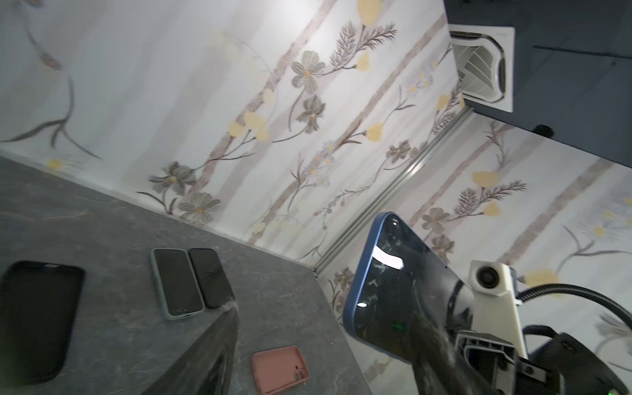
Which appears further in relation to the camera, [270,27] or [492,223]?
[492,223]

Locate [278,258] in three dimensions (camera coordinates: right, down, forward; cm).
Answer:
(-16.7, 22.4, 82.9)

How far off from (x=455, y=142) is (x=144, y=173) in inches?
42.76

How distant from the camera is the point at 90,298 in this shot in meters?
0.331

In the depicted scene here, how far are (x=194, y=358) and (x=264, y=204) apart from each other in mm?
705

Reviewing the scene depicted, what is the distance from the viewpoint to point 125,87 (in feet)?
1.457

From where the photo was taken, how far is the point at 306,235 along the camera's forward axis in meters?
0.934

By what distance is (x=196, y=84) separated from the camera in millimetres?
496

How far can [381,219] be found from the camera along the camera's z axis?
13.5 centimetres

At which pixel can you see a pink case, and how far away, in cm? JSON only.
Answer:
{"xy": [278, 369], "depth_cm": 48.2}

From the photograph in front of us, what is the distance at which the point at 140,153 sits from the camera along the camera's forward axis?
512 mm

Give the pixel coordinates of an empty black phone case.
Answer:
[34,317]

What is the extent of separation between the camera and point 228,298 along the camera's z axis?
0.509 metres

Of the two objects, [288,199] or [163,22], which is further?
[288,199]

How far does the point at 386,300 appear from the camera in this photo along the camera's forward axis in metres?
0.126

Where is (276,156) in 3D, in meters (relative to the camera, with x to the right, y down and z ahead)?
(-0.146, -0.112, 0.683)

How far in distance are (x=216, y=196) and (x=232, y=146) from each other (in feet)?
0.495

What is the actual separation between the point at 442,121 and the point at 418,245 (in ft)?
3.172

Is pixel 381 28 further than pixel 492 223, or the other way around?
pixel 492 223
